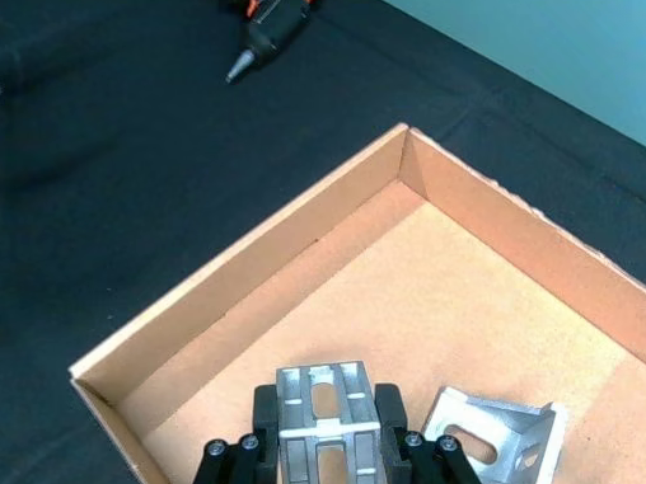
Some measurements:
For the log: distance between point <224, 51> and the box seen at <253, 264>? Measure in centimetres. 19.7 centimetres.
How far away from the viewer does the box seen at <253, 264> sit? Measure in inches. 9.4 inches.
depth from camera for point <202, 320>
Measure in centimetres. 23.4 centimetres.
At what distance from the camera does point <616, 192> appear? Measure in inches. 11.9 inches.
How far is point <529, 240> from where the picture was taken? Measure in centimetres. 25.3 centimetres.
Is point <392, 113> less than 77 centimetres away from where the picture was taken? Yes.
